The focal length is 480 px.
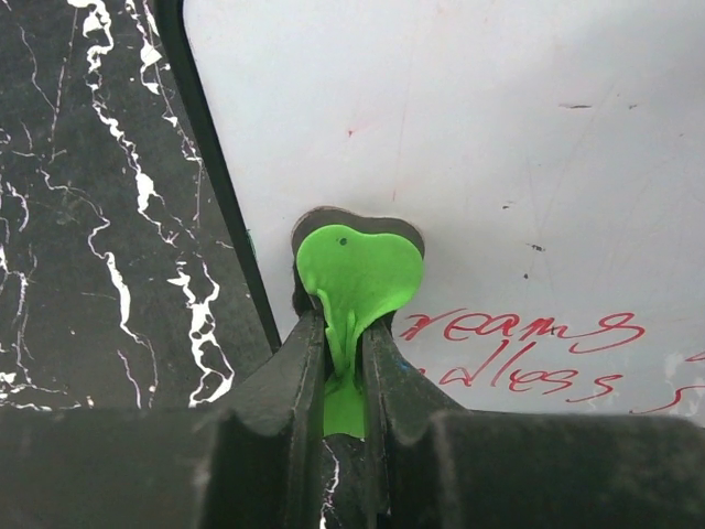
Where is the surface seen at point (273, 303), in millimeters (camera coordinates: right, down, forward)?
(-28, 14, 167)

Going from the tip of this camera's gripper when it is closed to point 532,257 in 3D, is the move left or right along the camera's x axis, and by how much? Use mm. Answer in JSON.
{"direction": "right", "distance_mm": 56}

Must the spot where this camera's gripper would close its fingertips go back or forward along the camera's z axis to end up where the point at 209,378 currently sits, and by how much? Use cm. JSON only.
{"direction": "forward", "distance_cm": 11.7}

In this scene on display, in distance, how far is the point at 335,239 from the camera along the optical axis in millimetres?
124

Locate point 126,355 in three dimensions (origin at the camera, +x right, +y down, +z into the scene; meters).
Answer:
(-0.132, 0.053, 0.275)

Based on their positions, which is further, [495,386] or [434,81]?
[495,386]

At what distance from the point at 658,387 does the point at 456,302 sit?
10.6cm

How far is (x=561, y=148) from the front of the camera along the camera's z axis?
4.30 inches

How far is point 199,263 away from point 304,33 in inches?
8.47

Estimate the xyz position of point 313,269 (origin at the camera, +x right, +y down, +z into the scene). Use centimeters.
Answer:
(-1.0, 0.1, 12.6)

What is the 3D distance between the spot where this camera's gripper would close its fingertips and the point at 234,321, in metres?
0.142

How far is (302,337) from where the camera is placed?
0.387ft

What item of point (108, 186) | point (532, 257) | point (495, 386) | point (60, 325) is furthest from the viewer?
point (108, 186)

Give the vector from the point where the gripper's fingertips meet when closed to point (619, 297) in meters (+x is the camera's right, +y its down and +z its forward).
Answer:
(0.087, -0.009, 0.000)

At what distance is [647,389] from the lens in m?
0.198

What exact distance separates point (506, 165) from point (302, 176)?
5.1 centimetres

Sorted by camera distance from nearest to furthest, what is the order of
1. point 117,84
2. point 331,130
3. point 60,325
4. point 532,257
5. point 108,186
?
point 331,130, point 532,257, point 60,325, point 108,186, point 117,84

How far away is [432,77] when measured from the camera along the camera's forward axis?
0.327 feet

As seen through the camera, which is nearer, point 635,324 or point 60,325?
point 635,324

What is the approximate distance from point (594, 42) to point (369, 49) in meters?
0.043

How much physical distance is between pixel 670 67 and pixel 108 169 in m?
0.319

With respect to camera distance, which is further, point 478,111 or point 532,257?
point 532,257

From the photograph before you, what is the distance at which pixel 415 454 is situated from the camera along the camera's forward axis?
0.043m

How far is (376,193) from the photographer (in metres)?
0.126

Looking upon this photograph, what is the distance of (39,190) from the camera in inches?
12.50

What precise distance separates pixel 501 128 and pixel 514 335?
0.091 meters

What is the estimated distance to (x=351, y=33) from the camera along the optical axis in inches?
3.72
